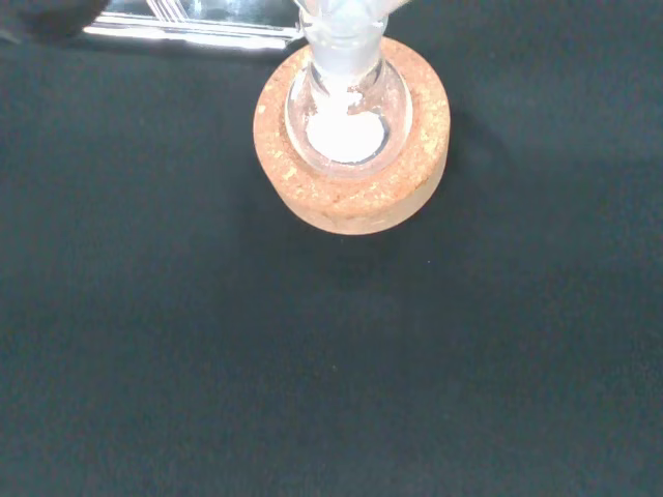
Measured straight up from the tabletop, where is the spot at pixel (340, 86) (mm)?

64 millimetres

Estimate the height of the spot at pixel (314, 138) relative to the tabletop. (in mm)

35 millimetres

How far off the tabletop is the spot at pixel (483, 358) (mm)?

0 millimetres

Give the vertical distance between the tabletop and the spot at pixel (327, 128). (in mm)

39 millimetres

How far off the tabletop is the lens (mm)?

259 millimetres

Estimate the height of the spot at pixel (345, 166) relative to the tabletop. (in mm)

31 millimetres

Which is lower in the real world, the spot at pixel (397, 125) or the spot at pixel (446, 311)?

the spot at pixel (446, 311)

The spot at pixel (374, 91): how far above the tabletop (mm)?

53 millimetres

